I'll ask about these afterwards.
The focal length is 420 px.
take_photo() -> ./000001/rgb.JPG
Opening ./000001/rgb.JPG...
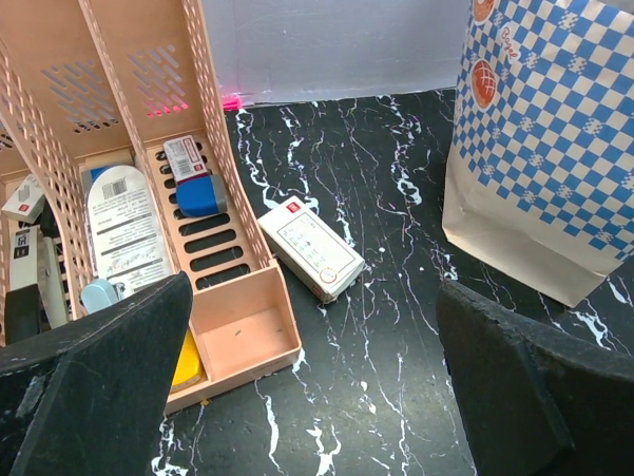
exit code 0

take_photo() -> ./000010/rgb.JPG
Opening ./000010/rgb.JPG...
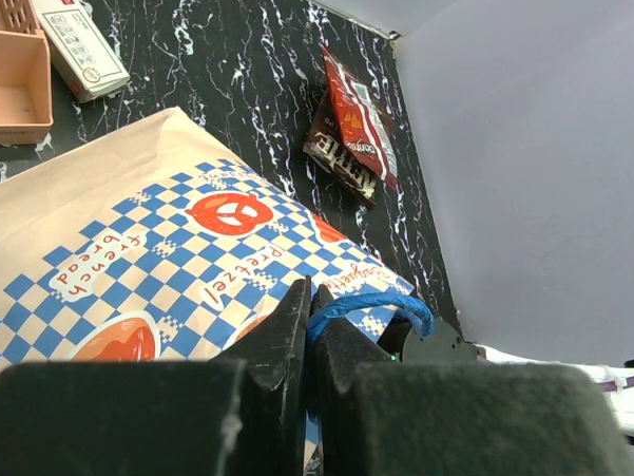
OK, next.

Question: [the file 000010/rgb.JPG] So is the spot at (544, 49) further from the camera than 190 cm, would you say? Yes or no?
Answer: no

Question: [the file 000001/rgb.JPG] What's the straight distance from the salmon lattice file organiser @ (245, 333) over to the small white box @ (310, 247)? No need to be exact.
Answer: approximately 11 cm

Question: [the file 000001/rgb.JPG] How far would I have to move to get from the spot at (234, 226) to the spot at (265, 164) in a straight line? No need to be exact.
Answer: approximately 11 cm

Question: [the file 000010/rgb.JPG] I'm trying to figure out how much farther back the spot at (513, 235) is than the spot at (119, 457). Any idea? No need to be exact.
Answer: approximately 79 cm

